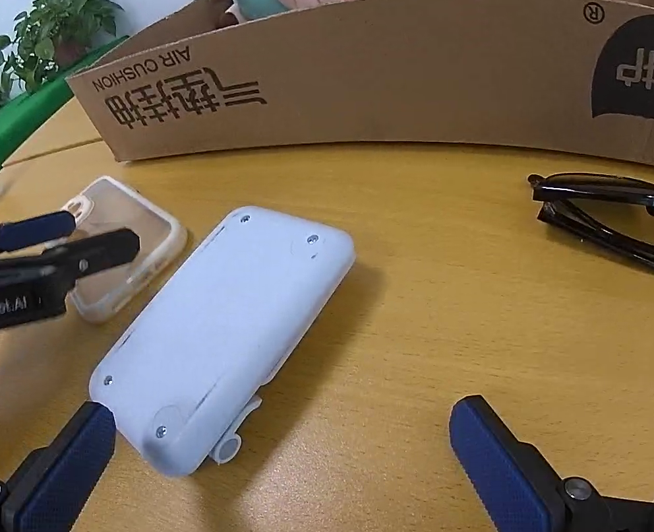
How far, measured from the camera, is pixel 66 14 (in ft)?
2.840

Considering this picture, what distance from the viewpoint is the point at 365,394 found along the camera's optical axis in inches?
5.10

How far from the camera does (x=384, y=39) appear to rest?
159 mm

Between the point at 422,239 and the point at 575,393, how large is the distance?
8.7 cm

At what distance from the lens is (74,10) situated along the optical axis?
2.846 ft

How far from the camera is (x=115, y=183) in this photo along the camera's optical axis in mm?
263

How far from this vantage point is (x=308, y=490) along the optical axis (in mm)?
112

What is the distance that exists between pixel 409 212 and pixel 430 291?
0.045 meters

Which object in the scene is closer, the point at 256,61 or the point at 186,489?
the point at 186,489

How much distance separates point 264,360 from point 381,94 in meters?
0.138

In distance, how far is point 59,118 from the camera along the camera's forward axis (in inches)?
21.30

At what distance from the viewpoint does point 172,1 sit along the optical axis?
981 mm

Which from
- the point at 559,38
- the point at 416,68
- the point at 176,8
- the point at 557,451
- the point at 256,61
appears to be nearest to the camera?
the point at 557,451

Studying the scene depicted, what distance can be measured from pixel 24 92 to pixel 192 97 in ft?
5.654

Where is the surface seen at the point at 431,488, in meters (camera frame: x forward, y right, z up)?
(0.104, 0.032, -0.064)

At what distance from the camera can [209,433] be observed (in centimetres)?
10.9

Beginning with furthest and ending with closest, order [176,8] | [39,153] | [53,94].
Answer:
[176,8], [53,94], [39,153]

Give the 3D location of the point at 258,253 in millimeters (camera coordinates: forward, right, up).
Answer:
(149, -26, 5)

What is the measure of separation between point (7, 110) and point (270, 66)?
159.7cm

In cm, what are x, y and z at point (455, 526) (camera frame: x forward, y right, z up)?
(9.4, 3.9, -7.3)

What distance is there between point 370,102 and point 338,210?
5.8cm

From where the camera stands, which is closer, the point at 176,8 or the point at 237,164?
the point at 237,164

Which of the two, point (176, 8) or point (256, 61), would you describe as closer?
point (256, 61)
